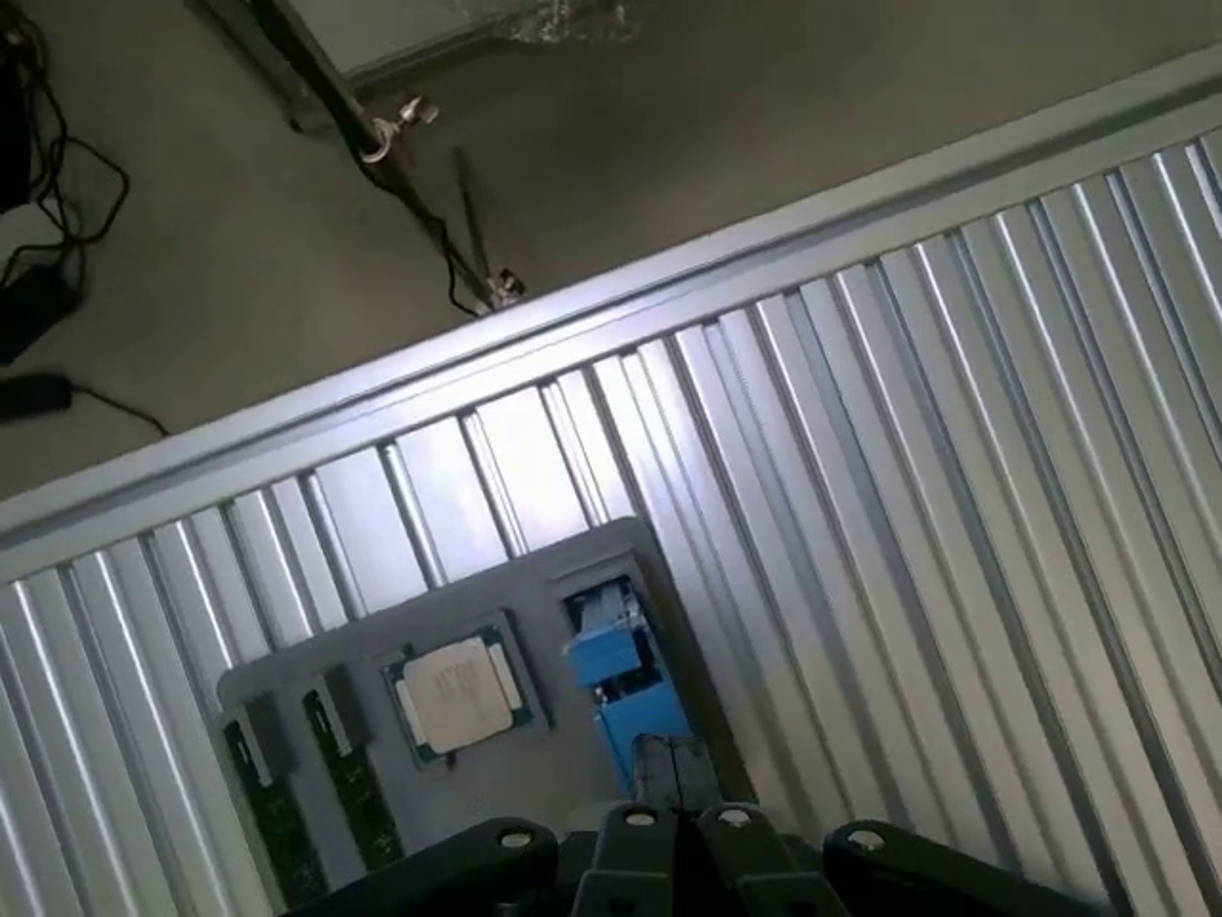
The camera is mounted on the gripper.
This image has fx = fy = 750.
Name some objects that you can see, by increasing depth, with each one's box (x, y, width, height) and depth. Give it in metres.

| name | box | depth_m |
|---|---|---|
| green RAM module | [223, 722, 105, 185] | 0.315 |
| green RAM module | [304, 690, 101, 181] | 0.316 |
| gray foam tray | [218, 520, 532, 368] | 0.331 |
| metal stand pole | [250, 0, 252, 309] | 0.423 |

